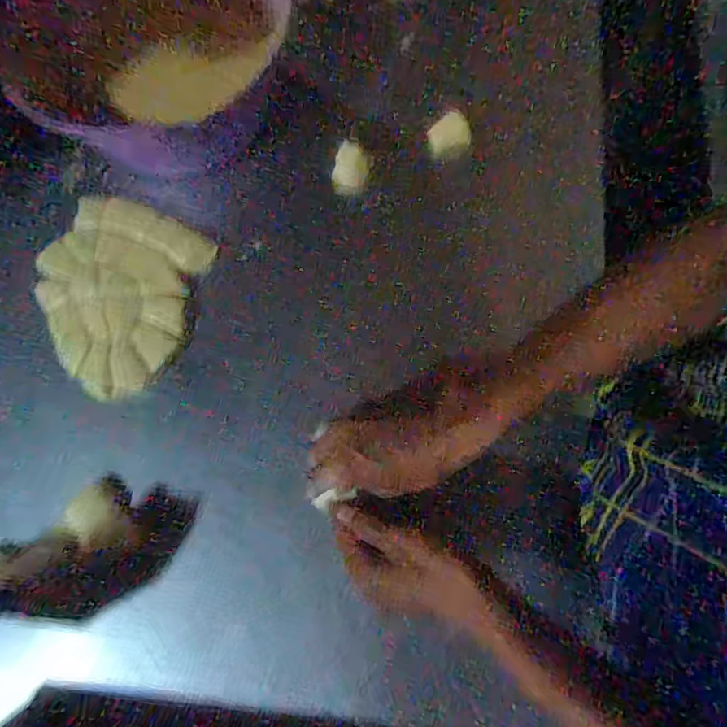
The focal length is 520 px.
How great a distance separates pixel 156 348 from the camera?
520 mm

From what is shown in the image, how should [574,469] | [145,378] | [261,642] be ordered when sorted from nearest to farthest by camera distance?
[574,469] → [261,642] → [145,378]

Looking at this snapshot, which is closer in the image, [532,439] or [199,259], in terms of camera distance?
[532,439]

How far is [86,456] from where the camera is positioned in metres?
0.494

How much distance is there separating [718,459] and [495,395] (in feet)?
0.459

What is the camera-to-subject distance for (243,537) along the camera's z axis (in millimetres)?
487

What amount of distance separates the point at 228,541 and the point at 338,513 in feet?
0.453

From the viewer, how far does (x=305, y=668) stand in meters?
0.440

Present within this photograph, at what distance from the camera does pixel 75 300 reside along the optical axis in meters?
0.526

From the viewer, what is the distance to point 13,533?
47.6 centimetres

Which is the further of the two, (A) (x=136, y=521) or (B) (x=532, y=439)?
(A) (x=136, y=521)

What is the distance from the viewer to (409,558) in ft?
1.212

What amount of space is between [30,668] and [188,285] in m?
0.368

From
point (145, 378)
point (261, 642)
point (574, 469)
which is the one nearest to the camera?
point (574, 469)

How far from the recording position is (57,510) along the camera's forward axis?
18.94 inches

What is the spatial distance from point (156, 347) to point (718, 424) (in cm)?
47.1

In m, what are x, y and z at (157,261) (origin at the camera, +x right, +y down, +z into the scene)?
(-0.211, -0.104, 0.533)

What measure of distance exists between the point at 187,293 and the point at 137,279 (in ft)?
0.171

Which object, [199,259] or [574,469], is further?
[199,259]

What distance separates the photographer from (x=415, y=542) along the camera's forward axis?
36.9cm

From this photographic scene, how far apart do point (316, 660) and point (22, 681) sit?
249 mm

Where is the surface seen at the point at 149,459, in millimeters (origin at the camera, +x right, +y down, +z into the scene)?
(-204, 91, 496)

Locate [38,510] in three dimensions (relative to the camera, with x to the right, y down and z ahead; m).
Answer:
(-0.301, 0.136, 0.482)
